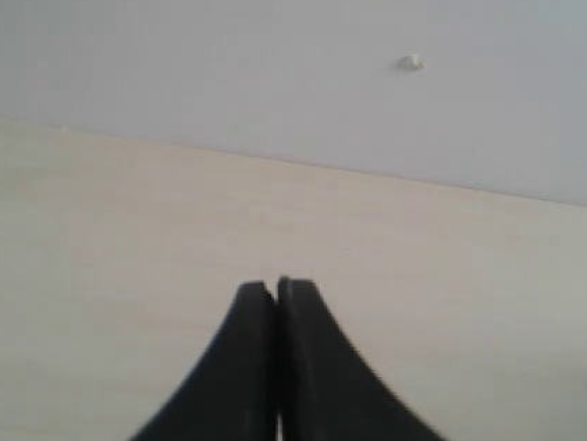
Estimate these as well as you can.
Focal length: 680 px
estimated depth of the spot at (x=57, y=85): 66.8 cm
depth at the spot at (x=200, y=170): 67.4 cm
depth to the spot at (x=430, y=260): 59.6 cm
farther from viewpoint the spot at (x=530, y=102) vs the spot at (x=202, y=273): The spot at (x=530, y=102)
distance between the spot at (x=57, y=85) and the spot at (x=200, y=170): 16.7 cm
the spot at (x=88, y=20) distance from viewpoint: 62.6 cm
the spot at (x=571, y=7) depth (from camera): 61.1 cm
